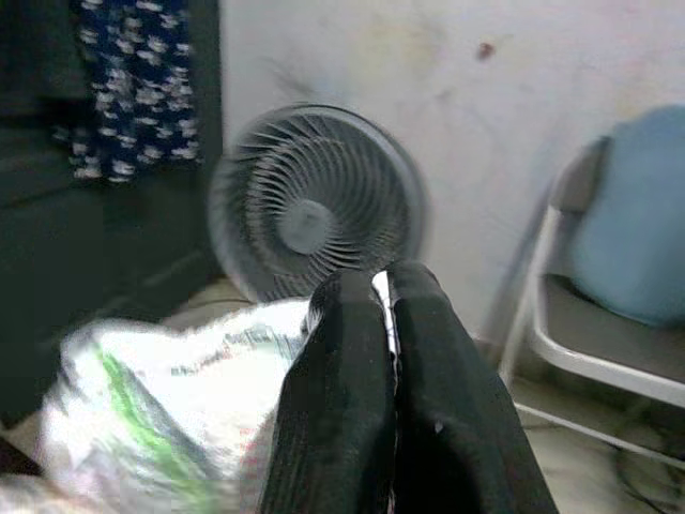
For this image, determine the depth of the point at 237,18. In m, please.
1.197 meters.
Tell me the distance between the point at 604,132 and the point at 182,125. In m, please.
0.978 meters.
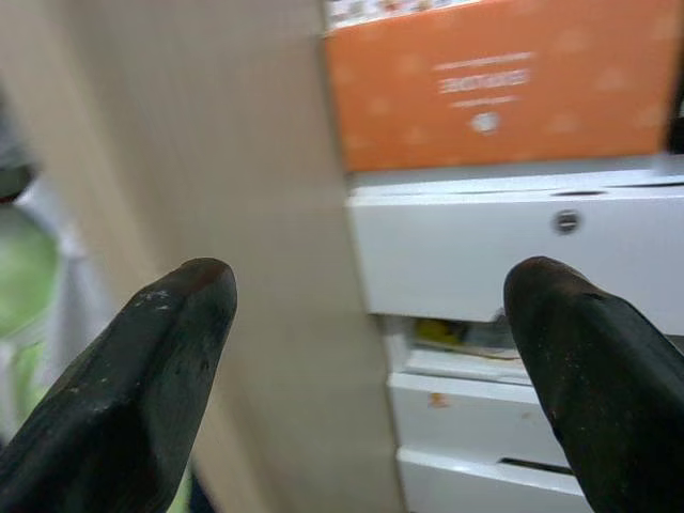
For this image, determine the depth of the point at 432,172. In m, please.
0.419 meters.
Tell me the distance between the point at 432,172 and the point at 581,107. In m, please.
0.133 meters.
